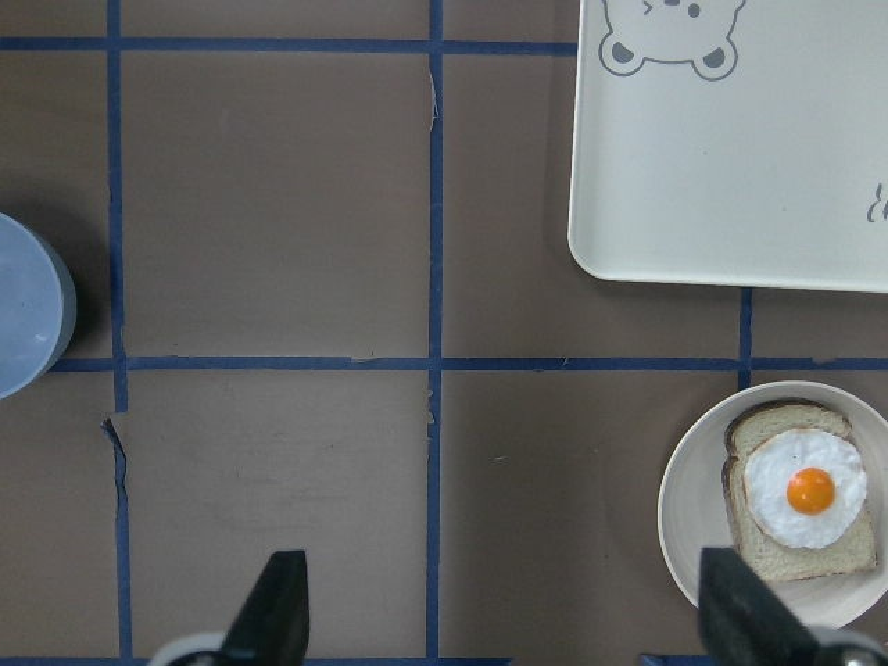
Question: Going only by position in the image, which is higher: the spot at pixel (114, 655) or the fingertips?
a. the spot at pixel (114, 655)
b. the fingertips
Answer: b.

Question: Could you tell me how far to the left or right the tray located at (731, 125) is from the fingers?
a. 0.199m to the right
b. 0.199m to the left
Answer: a.

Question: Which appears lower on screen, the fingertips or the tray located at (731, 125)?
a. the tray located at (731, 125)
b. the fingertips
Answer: b.

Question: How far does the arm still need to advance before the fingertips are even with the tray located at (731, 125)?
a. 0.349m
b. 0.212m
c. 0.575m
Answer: a.

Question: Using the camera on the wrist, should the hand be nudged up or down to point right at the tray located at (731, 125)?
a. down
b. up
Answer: b.

